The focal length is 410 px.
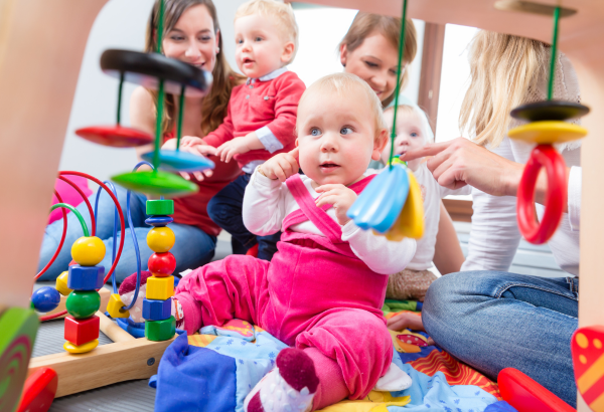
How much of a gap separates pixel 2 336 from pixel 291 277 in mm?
472

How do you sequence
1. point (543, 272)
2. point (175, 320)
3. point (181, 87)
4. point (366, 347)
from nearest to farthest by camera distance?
point (181, 87)
point (366, 347)
point (175, 320)
point (543, 272)

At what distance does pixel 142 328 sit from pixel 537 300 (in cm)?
73

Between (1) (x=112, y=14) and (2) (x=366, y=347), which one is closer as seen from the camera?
(2) (x=366, y=347)

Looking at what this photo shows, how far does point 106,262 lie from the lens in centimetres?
124

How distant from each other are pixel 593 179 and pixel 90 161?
88.9 inches

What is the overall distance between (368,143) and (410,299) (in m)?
0.61

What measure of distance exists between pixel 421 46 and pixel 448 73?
0.69 feet

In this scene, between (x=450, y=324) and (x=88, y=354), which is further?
(x=450, y=324)

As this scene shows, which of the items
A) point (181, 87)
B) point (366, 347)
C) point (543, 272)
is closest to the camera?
point (181, 87)

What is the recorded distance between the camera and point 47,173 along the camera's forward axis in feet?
1.20

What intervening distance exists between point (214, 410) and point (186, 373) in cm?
7

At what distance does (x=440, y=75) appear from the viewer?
226 centimetres

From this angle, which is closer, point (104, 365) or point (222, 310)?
point (104, 365)

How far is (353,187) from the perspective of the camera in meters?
0.76

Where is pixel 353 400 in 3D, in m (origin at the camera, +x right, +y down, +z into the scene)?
(0.08, 0.28, 0.60)

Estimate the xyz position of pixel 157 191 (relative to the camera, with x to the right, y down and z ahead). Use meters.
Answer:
(-0.10, -0.01, 0.27)

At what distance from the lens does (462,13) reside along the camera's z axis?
0.41m

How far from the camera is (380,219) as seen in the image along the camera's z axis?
29 centimetres

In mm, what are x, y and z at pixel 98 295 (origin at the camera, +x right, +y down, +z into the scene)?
(-313, 138, 634)

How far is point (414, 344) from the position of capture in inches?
34.0

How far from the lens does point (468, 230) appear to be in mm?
2131

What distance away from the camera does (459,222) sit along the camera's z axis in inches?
85.5
